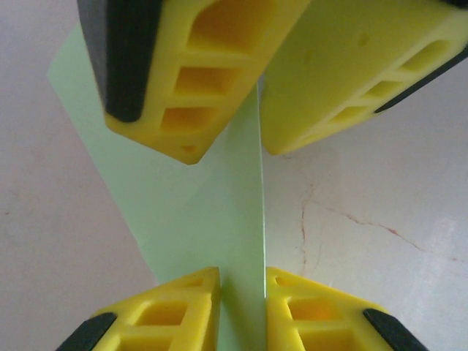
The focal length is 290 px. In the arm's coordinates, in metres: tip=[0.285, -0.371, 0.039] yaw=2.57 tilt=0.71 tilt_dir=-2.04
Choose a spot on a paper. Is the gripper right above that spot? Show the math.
Paper: at (219, 212)
Going straight down, the gripper lands at: (243, 277)
Offset right in the picture ≈ -0.010 m
Offset up in the picture ≈ 0.025 m
Picture right, in the arm's axes = (cos(yaw), sin(yaw)) = (cos(2.57), sin(2.57)) = (-0.841, 0.541)
Picture up, in the arm's axes = (-sin(yaw), cos(yaw)) = (-0.541, -0.841)
Move = offset right × picture right + offset up × picture up = -0.010 × (-0.841, 0.541) + 0.025 × (-0.541, -0.841) = (-0.005, -0.026) m
New position = tip + move = (0.285, -0.371) + (-0.005, -0.026) = (0.280, -0.397) m
Length of the move = √((-0.005)² + (-0.026)²) = 0.026 m
Lined up (within 0.02 m)? 0.026 ≥ 0.02, so no
